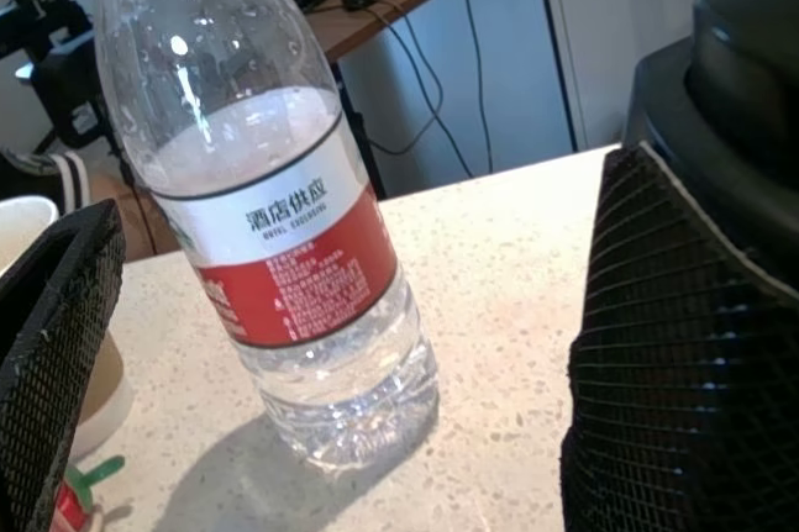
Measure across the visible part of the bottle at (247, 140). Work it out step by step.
Physical size: about 6.1 cm
Edge pixels: (144, 184), (338, 102)
Apparent size = sqrt((338 - 144)^2 + (184 - 102)^2) = 211 px
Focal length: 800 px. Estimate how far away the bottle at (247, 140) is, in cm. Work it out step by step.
Depth = focal length * physical size / apparent size = 800 * 6.1 / 211 = 23.1 cm
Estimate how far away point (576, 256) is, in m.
0.345
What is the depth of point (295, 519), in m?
0.276
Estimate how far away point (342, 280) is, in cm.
24.5
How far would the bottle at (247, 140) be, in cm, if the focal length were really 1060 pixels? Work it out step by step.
Depth = focal length * physical size / apparent size = 1060 * 6.1 / 211 = 30.6 cm
